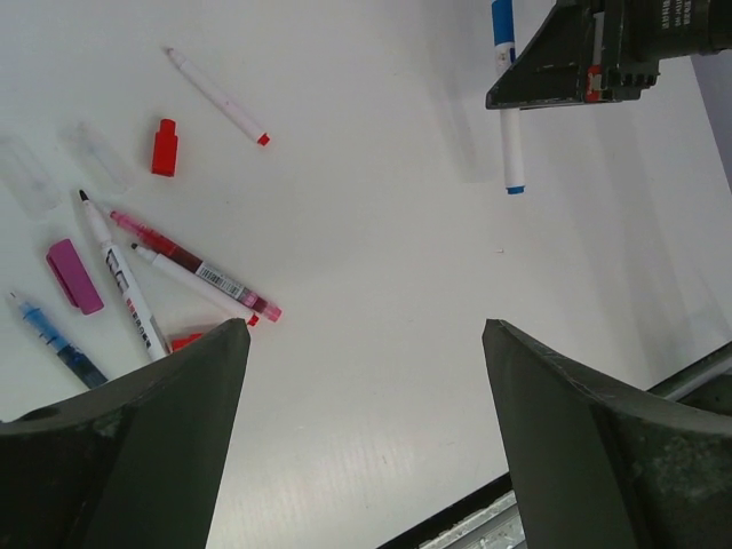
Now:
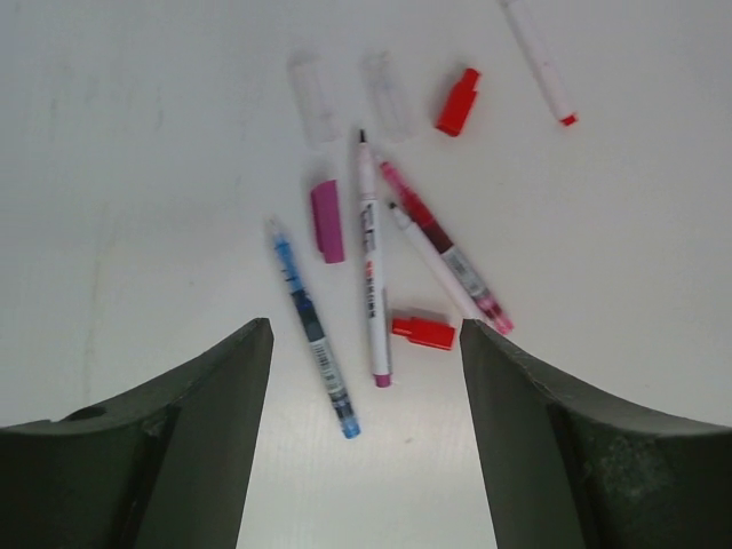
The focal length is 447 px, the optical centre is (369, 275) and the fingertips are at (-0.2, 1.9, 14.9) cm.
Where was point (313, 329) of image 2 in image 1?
[93, 379]
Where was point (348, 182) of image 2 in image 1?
[83, 238]
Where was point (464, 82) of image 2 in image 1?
[164, 131]
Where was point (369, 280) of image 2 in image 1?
[134, 315]
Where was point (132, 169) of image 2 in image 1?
out of view
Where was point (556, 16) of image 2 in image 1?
[224, 67]
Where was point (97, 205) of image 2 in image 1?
out of view
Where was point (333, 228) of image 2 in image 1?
[81, 281]
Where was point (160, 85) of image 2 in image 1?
out of view
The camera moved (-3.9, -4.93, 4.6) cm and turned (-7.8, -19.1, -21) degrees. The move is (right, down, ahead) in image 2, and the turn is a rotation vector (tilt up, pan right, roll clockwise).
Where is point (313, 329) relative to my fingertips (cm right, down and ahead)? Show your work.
In image 1: (93, 379)
Lens distortion: small
Corrected for the turn = (93, 379) rotated by (7.8, 19.1, 21) degrees = (263, 242)
Shift in y = 242 - 329 = -87 px
Pixels from centre = 242 - 275 = -33 px
Depth = (focal length · move down - pixels from centre · move ahead) / shift = (447 · (-4.93) - (-33) · 4.6) / (-87) = (-2203.71 - (-151.8)) / (-87) = -2051.91 / (-87) = 23.6 cm
Right of the camera = (x - centre x) · depth / focal length = (313 - 369) · 23.6 / 447 = -3.0 cm
Down from the camera = (y - centre y) · depth / focal length = (329 - 275) · 23.6 / 447 = 2.9 cm
Offset = (right, down, depth) - fingertips = (-3.0, 2.9, 23.6) - (-0.2, 1.9, 14.9) = (-2.8, 1.0, 8.7) cm
Would the fingertips close on that exact spot? no
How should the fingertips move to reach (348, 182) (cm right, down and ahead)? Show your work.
In image 1: (83, 238)
Lens distortion: small
Corrected for the turn = (83, 238) rotated by (7.8, 19.1, 21) degrees = (291, 120)
Shift in y = 120 - 182 = -62 px
Pixels from centre = 120 - 275 = -155 px
Depth = (focal length · move down - pixels from centre · move ahead) / shift = (447 · (-4.93) - (-155) · 4.6) / (-62) = (-2203.71 - (-713)) / (-62) = -1490.71 / (-62) = 24.0 cm
Right of the camera = (x - centre x) · depth / focal length = (348 - 369) · 24.0 / 447 = -1.1 cm
Down from the camera = (y - centre y) · depth / focal length = (182 - 275) · 24.0 / 447 = -5.0 cm
Offset = (right, down, depth) - fingertips = (-1.1, -5.0, 24.0) - (-0.2, 1.9, 14.9) = (-0.9, -6.9, 9.1) cm
Would the fingertips close on that exact spot? no
